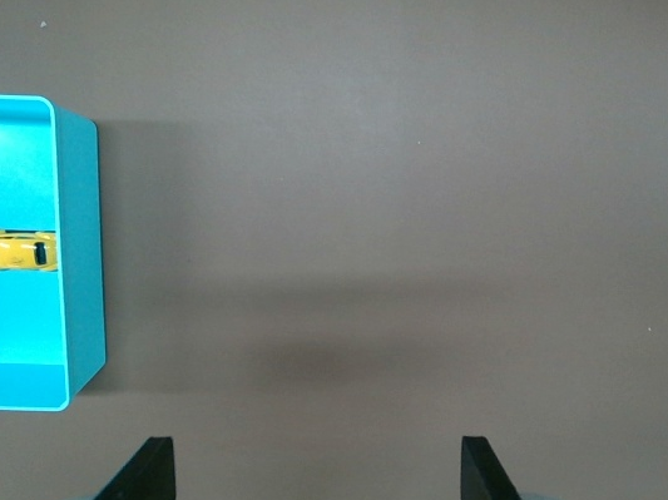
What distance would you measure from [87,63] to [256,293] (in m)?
0.33

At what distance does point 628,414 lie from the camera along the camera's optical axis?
61.1 cm

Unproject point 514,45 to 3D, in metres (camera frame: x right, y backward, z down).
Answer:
(0.206, -0.551, -0.233)

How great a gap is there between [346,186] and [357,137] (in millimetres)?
58

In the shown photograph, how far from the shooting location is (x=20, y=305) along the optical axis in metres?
0.61

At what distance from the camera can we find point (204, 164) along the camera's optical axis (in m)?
0.58

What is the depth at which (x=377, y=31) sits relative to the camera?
1.810 feet

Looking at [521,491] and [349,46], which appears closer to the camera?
[349,46]

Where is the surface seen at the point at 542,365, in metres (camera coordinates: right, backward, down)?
(0.264, -0.604, 0.147)

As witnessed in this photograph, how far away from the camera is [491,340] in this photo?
1.970 ft

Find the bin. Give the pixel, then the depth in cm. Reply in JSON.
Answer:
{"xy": [79, 256], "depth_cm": 53.3}

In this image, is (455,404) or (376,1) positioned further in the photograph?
(455,404)

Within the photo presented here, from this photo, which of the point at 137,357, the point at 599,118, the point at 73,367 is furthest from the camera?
the point at 137,357

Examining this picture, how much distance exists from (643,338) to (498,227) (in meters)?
0.24

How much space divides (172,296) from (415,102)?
0.37 meters

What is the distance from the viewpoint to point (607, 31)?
54.6 cm

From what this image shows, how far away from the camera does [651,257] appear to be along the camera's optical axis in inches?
22.90

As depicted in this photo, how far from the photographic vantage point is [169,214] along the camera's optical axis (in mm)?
586
